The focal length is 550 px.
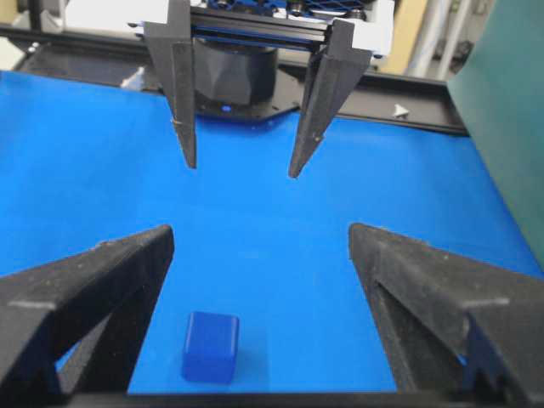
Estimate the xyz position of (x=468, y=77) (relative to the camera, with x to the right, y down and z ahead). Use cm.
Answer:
(30.9, -20.7, 85.4)

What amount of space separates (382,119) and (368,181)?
0.502ft

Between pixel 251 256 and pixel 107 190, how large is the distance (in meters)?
0.171

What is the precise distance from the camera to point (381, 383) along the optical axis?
462 mm

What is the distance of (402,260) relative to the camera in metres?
0.121

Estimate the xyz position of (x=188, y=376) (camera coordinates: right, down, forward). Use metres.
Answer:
(-0.062, 0.127, 0.425)

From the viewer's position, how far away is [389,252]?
5.08 inches

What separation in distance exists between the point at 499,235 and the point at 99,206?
17.56 inches

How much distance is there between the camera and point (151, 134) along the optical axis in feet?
2.242

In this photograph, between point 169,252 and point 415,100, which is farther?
point 415,100

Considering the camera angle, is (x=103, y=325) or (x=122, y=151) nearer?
(x=103, y=325)

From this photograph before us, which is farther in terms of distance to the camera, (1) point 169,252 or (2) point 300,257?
(2) point 300,257

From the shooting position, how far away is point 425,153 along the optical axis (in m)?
0.747

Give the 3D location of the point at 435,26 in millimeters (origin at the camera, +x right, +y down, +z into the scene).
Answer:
(679, -754, 2250)

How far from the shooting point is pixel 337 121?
774 millimetres

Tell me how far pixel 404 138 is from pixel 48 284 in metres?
0.712

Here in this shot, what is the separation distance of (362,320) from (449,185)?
0.270 metres

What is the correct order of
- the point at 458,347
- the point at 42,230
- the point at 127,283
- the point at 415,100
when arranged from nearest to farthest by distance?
1. the point at 458,347
2. the point at 127,283
3. the point at 42,230
4. the point at 415,100

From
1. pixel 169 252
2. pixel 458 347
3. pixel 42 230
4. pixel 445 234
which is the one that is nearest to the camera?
pixel 458 347

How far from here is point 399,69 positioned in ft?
7.732

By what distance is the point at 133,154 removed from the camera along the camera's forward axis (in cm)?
64.5

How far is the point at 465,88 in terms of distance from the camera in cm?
85.7

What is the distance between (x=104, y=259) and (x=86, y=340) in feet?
0.075
